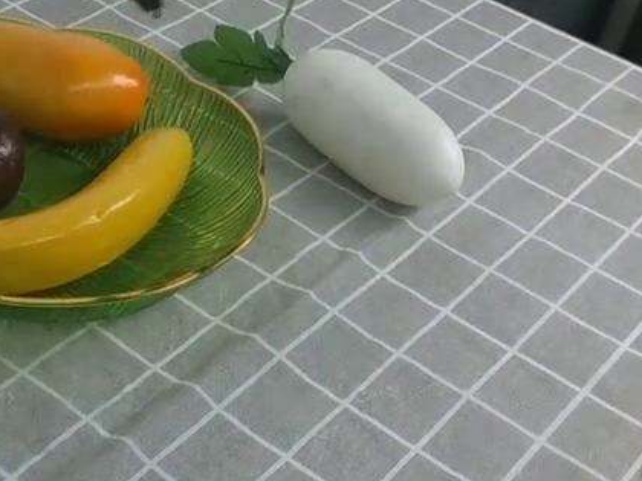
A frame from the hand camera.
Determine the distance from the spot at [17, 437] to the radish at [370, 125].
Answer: 28.2 centimeters
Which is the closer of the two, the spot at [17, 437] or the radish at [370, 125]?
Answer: the spot at [17, 437]
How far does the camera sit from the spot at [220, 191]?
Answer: 71.0 centimeters
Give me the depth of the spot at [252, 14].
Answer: 93.9 centimeters
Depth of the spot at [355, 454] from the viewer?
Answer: 62.3 centimeters
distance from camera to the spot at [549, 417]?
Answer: 67.3 centimeters
